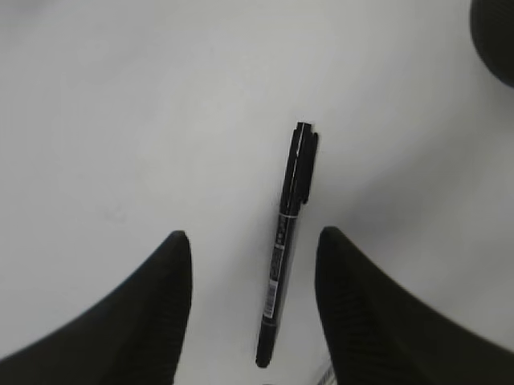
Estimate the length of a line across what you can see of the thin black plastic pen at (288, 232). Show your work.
Physical size ≈ 13.9 cm
Endpoints: (264, 367), (308, 122)
Size in the image = √((308 - 264)² + (367 - 122)²) = 249 px
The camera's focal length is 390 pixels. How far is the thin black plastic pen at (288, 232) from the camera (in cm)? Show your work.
Depth = focal length · physical size / size in the image = 390 · 13.9 / 249 = 21.8 cm
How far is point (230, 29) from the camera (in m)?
0.209
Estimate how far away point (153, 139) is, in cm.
22.3
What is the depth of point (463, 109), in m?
0.197
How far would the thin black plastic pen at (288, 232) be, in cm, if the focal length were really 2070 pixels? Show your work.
Depth = focal length · physical size / size in the image = 2070 · 13.9 / 249 = 115.6 cm
